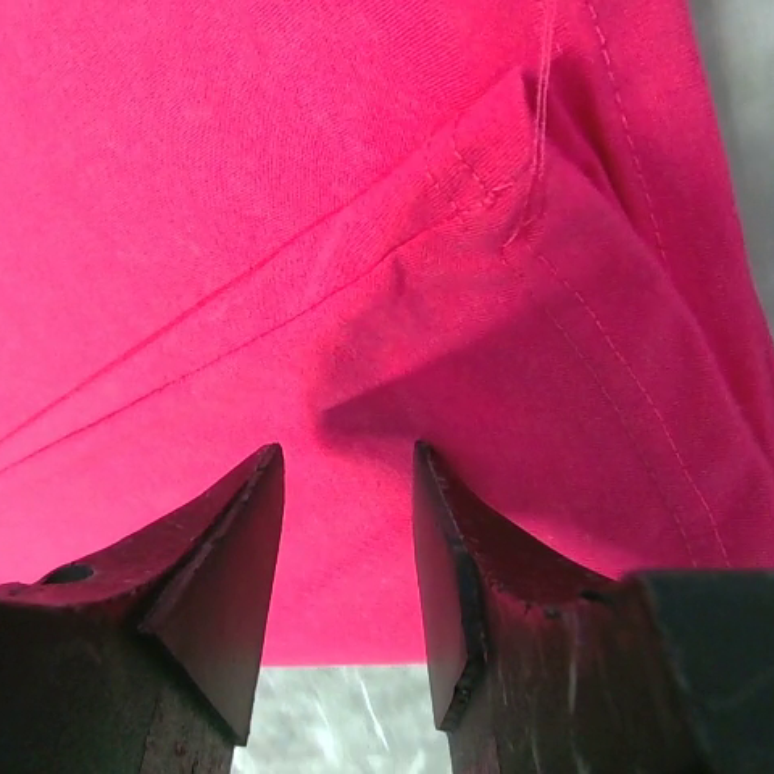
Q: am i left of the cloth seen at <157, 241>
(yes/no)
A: no
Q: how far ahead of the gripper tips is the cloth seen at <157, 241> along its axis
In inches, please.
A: 1.8 inches
